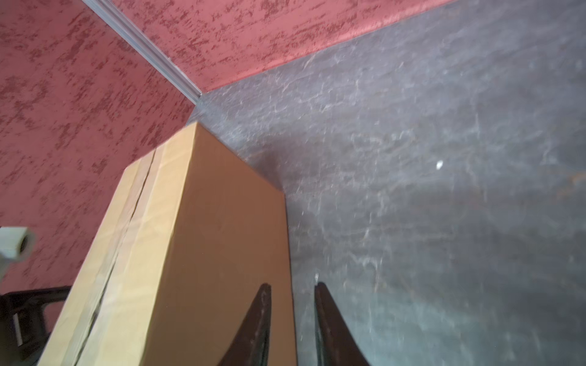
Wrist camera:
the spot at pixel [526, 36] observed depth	24.3 cm
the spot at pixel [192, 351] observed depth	12.6 cm
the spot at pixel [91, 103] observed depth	52.3 cm
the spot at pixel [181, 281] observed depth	13.5 cm
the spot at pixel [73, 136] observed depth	49.5 cm
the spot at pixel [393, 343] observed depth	18.3 cm
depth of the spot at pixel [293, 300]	24.3 cm
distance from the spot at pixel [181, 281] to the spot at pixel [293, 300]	15.0 cm
